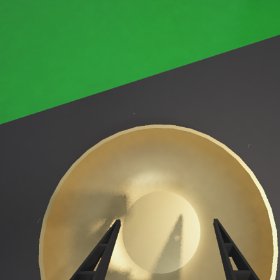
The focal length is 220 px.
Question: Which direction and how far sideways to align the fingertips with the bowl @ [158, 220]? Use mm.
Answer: 10 millimeters left or so.

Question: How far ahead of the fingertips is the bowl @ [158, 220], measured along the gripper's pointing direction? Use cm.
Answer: Around 5.5 centimeters forward.

